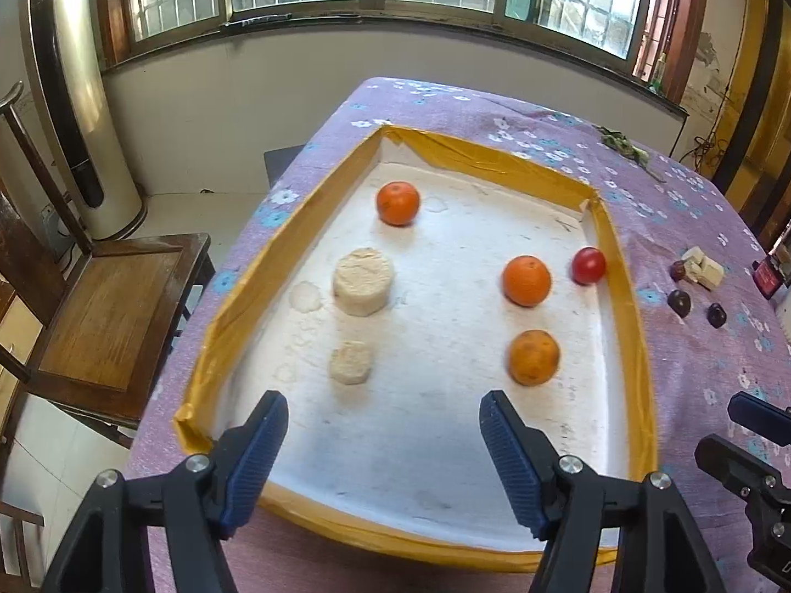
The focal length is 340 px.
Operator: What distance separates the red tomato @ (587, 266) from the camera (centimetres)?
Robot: 22.5 centimetres
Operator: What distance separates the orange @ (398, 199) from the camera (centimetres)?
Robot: 24.0 centimetres
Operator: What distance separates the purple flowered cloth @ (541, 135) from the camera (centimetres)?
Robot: 44.4 centimetres
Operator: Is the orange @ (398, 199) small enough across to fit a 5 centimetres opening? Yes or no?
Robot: Yes
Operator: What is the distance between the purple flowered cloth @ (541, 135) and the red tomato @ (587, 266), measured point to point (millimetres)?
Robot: 340 millimetres
